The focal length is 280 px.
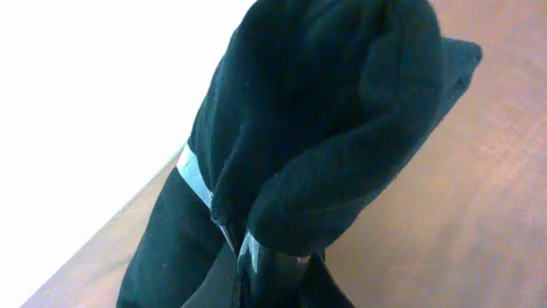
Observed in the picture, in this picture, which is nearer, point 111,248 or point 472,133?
point 472,133

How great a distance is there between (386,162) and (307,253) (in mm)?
34

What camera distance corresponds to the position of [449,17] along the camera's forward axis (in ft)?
0.836

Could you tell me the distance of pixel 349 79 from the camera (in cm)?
8.5

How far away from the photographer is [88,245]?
29.1 centimetres

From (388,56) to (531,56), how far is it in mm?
222

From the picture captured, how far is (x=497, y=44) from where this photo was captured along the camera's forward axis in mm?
229

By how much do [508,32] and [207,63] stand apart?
26.8cm

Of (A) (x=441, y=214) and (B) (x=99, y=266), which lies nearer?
(A) (x=441, y=214)

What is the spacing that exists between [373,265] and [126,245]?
231mm

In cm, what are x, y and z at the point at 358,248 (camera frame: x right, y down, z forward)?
(6.4, 7.0, 20.3)

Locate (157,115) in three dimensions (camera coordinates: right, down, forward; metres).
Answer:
(-0.112, -0.037, 0.275)

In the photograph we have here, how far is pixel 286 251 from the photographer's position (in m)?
0.078

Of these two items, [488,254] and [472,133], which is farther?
[472,133]

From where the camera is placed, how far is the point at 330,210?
0.257 feet

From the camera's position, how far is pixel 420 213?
19.8 centimetres

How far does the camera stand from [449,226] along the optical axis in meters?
0.189

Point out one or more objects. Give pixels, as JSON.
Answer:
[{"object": "black cloth", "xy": [325, 128]}]
